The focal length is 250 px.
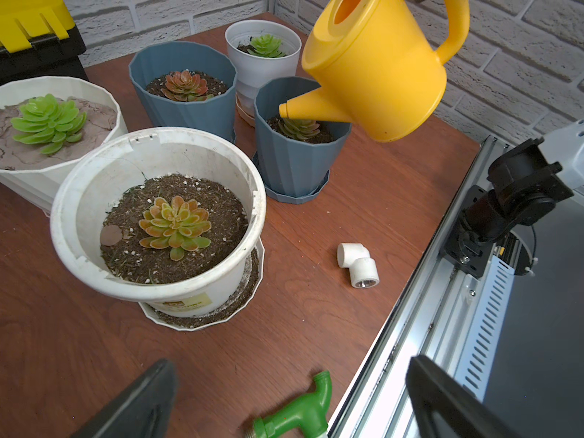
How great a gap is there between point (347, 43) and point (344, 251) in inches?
9.19

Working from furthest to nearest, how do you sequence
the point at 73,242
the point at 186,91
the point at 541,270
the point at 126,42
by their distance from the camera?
the point at 126,42 → the point at 541,270 → the point at 186,91 → the point at 73,242

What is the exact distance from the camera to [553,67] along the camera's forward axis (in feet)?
1.648

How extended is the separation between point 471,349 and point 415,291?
97mm

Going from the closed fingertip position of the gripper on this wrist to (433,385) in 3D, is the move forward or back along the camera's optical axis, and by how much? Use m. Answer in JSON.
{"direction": "back", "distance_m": 0.017}

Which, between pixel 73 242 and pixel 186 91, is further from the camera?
pixel 186 91

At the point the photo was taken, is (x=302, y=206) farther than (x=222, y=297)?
Yes

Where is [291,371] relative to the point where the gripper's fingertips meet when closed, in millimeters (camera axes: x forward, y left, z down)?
(193, 2, 116)

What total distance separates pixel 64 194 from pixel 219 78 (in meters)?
0.284

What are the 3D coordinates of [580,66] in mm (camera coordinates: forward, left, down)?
(479, -557, -275)

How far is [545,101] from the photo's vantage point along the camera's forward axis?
0.537 metres

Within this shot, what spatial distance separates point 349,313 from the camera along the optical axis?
1.092 ft

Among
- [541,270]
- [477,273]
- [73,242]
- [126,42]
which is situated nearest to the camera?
[73,242]

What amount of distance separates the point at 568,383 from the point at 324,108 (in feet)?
1.559

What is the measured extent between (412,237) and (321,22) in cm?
32.8

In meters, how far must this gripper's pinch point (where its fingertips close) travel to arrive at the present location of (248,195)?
0.179

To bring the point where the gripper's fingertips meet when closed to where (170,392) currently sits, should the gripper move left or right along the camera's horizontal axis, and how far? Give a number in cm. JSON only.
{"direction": "left", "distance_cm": 4.6}

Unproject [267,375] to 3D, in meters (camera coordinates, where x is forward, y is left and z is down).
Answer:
(0.280, 0.028, 0.169)

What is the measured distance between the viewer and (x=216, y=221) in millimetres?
257

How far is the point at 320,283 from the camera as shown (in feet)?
1.138

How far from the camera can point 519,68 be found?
1.760 feet

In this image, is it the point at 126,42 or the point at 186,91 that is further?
the point at 126,42

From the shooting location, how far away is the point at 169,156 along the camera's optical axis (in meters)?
0.267

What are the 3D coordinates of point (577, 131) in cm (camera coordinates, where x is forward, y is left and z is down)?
(28.6, -33.2, -9.5)

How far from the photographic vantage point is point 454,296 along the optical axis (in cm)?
36.7

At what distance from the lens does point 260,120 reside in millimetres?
313

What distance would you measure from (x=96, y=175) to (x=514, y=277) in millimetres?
595
